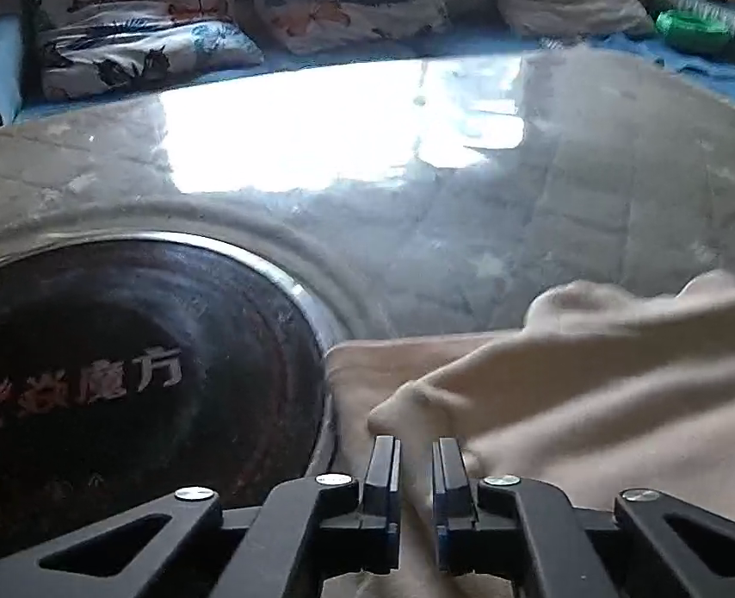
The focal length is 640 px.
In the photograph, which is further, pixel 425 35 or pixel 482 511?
pixel 425 35

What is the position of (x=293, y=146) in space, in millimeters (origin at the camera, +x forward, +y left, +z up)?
(427, 51, 104)

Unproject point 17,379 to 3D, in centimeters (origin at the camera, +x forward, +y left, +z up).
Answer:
(24.7, 15.2, -3.4)

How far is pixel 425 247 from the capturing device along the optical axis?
321 mm

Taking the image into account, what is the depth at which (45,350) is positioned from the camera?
10.30 inches

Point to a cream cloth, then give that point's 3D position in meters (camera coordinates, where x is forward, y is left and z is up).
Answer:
[627, 407], at (0.205, -0.089, -0.037)

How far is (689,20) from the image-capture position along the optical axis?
1911 millimetres

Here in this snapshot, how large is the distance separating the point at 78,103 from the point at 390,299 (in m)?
1.40

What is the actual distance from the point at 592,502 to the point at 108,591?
0.15m

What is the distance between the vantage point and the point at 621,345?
23.0 cm

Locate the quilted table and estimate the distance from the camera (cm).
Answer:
(498, 174), 39.4 cm

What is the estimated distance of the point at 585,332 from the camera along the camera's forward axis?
23.3cm

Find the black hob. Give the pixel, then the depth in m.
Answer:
(68, 398), 0.241 m

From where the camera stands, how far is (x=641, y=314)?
24.6 centimetres

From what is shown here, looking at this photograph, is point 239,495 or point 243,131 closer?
point 239,495

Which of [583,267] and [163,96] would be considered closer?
[583,267]

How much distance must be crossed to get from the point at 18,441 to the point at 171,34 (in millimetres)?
1579

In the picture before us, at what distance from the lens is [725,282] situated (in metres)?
0.28

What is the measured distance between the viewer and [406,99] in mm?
498

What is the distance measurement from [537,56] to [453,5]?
1.60 meters
